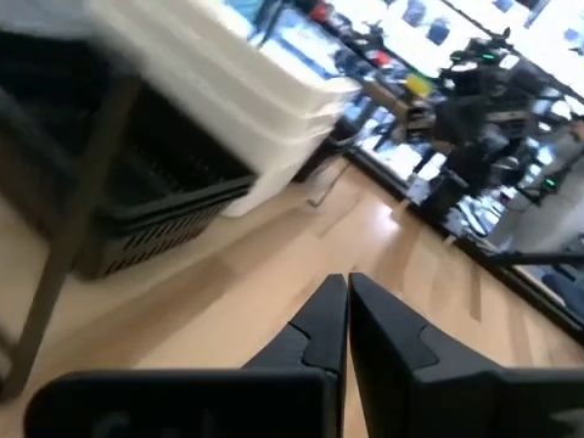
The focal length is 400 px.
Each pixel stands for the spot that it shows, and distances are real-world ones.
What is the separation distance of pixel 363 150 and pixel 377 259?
14.38 inches

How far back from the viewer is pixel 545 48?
135.40 inches

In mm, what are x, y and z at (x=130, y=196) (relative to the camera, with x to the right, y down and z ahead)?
(-122, -17, 304)

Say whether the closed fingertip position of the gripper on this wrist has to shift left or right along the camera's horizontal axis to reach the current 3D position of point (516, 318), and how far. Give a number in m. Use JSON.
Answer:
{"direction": "right", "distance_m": 0.353}

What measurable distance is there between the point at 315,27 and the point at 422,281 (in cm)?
353.7

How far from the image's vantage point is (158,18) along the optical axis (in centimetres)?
27.4

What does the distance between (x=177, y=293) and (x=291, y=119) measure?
155mm

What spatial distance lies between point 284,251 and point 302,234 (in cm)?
5.3

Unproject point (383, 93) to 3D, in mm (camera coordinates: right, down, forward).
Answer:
(465, -635, 1973)

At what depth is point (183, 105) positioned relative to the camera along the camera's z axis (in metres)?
0.288

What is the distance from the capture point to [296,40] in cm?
365.6

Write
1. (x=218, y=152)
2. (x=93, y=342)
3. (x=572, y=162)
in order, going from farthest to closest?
(x=572, y=162) → (x=218, y=152) → (x=93, y=342)

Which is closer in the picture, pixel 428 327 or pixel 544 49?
pixel 428 327

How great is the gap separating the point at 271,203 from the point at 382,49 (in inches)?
139.35

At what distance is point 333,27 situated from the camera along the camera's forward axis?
3.532 metres

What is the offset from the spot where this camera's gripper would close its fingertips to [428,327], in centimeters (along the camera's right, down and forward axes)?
(1.0, 0.0, -3.7)

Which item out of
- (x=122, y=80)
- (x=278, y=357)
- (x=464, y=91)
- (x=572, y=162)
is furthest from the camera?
(x=572, y=162)

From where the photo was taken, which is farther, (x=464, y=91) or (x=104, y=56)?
(x=464, y=91)

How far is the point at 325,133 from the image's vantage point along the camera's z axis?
1.168ft

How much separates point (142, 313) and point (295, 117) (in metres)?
0.171

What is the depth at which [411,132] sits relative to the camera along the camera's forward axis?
2.025 feet

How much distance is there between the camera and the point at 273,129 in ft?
0.904

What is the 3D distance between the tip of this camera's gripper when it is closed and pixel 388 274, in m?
0.413

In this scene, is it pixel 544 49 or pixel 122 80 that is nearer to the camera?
pixel 122 80

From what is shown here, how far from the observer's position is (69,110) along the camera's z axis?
0.303 metres

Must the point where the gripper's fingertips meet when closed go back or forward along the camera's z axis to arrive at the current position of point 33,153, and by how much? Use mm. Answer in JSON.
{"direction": "forward", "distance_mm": 77}

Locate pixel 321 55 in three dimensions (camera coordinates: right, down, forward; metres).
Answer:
(0.277, -1.503, 3.618)
